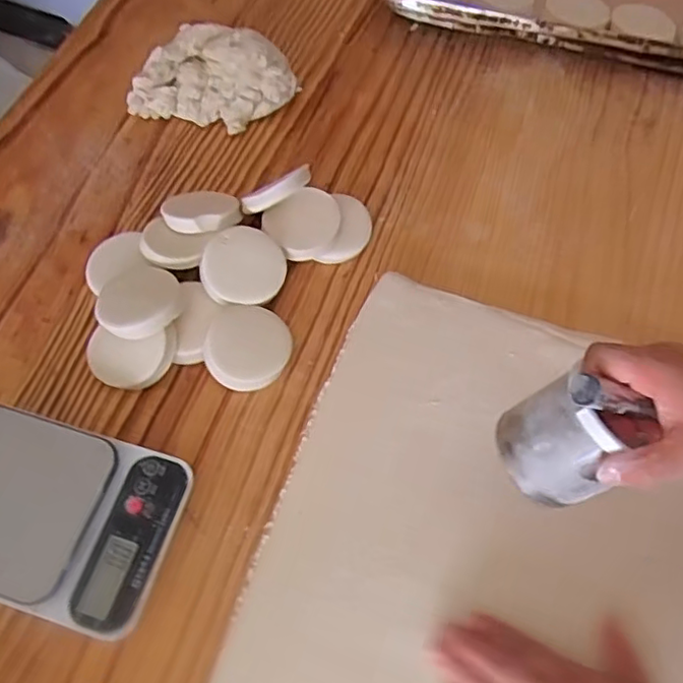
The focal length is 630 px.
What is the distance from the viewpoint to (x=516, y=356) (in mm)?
548

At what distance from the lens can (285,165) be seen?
65.6 cm

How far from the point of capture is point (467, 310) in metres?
0.569

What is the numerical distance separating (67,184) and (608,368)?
1.718 ft

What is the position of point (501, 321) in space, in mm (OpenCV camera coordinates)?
(144, -18, 567)

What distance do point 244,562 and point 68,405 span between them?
0.200 meters

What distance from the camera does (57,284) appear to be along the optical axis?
0.574 meters

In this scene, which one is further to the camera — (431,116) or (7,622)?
(431,116)

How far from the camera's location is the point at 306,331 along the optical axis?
571 millimetres

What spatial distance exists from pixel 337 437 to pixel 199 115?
375 mm

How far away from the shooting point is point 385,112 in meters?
0.681

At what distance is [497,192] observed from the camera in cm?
63.9

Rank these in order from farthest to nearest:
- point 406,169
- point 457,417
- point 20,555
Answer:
point 406,169 → point 457,417 → point 20,555

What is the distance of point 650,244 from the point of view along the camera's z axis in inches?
24.30

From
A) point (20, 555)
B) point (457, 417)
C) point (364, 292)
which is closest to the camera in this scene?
point (20, 555)

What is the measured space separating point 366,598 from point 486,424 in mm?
167

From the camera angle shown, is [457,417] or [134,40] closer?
[457,417]

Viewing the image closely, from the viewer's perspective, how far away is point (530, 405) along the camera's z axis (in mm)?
424

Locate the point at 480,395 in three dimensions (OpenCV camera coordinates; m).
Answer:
(0.117, 0.046, 0.533)

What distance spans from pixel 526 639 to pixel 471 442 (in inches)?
5.80

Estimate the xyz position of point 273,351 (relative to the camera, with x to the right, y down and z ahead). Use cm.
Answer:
(-5.9, 0.8, 54.9)

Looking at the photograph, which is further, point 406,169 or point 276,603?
point 406,169

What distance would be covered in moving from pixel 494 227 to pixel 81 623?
48.6 centimetres
